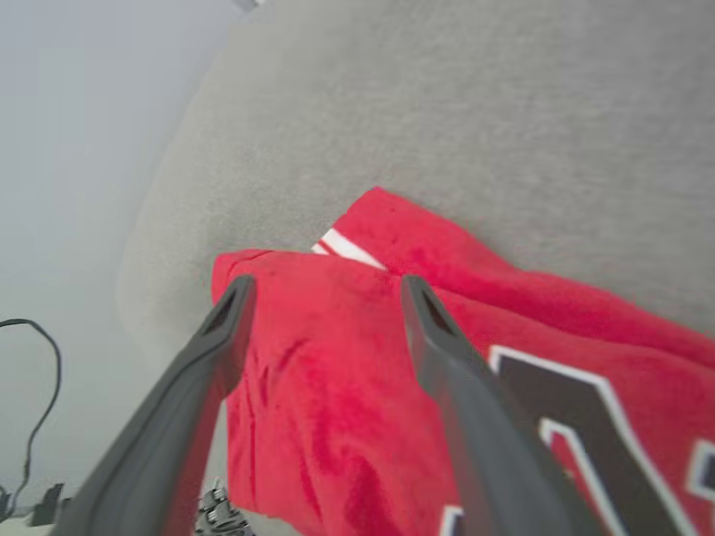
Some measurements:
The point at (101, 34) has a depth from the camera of 54.8 cm.
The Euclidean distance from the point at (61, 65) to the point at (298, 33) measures 47.3 cm.
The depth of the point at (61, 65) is 53.4 cm.
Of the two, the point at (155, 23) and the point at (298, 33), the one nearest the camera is the point at (298, 33).
